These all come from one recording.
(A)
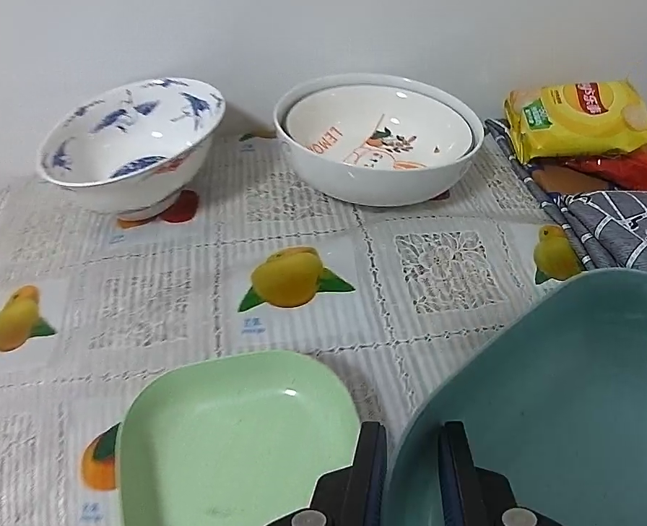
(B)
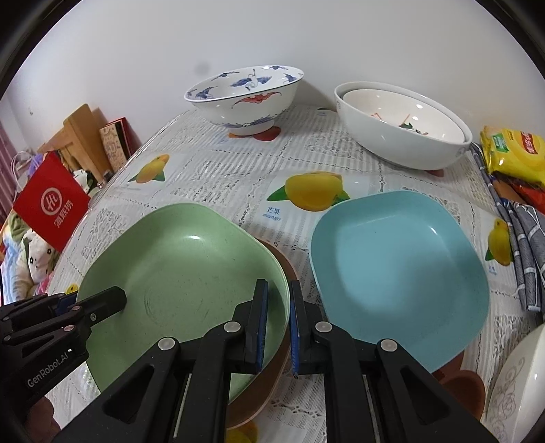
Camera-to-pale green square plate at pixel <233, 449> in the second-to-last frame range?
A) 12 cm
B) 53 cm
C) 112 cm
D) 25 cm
D) 25 cm

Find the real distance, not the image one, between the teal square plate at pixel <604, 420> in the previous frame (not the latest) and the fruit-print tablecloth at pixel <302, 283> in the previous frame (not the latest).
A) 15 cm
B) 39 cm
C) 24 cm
C) 24 cm

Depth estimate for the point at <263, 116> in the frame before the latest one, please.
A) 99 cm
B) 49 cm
B) 49 cm

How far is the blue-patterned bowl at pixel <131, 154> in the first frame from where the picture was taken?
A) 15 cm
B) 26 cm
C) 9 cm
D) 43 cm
D) 43 cm

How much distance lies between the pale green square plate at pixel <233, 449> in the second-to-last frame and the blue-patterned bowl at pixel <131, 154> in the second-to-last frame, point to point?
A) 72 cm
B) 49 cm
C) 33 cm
C) 33 cm

